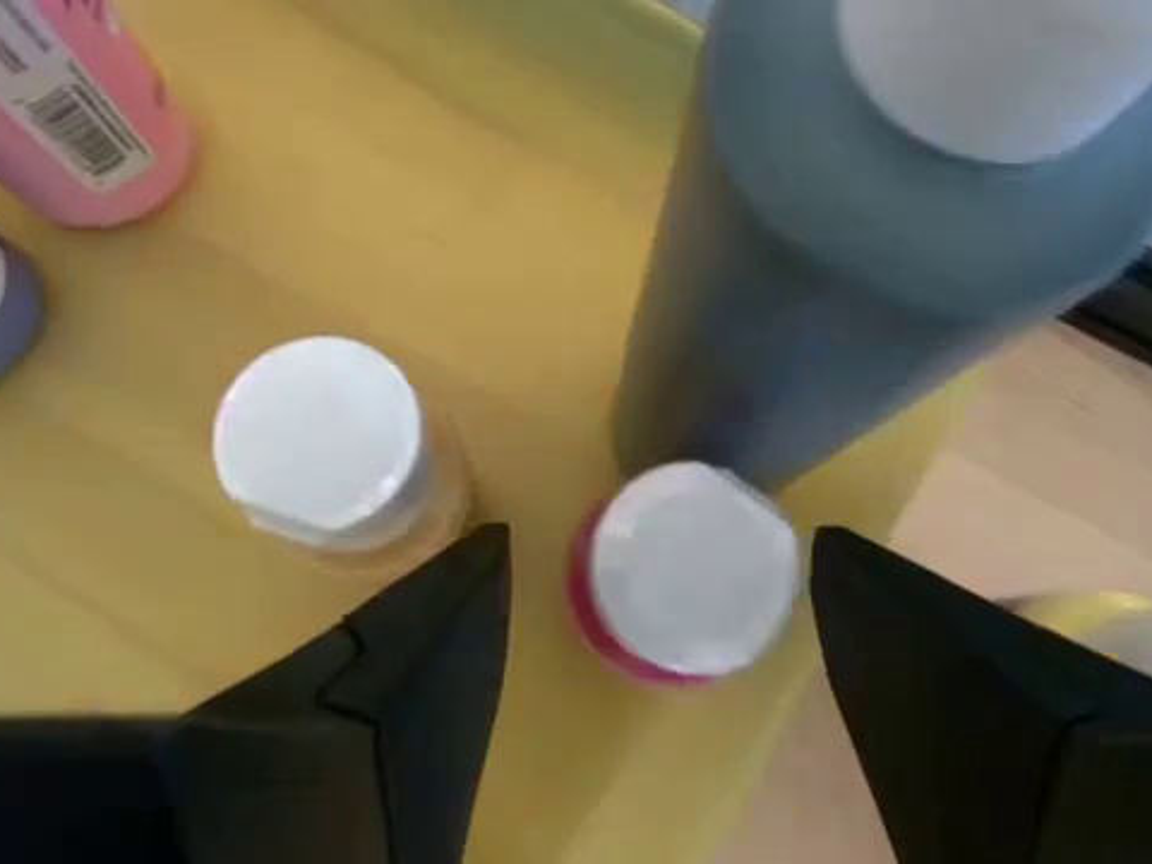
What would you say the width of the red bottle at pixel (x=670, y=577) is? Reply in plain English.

It measures about 2.7 centimeters.

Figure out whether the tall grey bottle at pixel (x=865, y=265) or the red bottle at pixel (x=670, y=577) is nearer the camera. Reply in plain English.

Should be the tall grey bottle.

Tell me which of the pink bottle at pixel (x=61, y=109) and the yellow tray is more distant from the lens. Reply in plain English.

The yellow tray is more distant.

